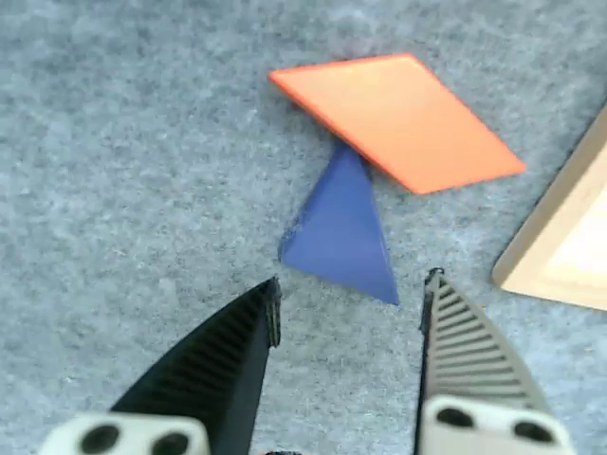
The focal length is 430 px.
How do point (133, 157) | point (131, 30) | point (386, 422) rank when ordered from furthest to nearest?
point (386, 422) > point (133, 157) > point (131, 30)

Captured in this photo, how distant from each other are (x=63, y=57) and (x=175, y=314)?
9.6 centimetres

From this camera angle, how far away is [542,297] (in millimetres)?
148

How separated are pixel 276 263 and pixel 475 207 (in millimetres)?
68

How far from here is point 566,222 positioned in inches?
5.12

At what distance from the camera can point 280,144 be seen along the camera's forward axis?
0.12 metres

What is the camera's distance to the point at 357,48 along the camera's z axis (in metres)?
0.11

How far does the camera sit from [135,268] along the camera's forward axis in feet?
0.50

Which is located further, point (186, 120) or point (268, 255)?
point (268, 255)

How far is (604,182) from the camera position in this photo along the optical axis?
12.1cm

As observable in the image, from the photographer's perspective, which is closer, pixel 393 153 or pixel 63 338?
pixel 393 153

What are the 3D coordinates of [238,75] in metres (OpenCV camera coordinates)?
(-0.017, -0.040, 0.112)

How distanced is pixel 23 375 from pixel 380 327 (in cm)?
15.8

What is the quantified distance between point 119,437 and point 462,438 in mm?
56

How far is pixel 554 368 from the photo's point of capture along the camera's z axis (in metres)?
0.18

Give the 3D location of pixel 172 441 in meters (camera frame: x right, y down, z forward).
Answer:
(-0.022, 0.036, 0.072)

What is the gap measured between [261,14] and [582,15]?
7.8cm

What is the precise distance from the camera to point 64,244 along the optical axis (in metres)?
0.14

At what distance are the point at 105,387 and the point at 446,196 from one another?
0.551ft

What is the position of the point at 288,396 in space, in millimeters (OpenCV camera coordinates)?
(-6, 78, 199)

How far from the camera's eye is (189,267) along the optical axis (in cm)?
15.1

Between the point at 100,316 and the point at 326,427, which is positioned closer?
the point at 100,316

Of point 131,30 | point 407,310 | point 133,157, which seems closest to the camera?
point 131,30
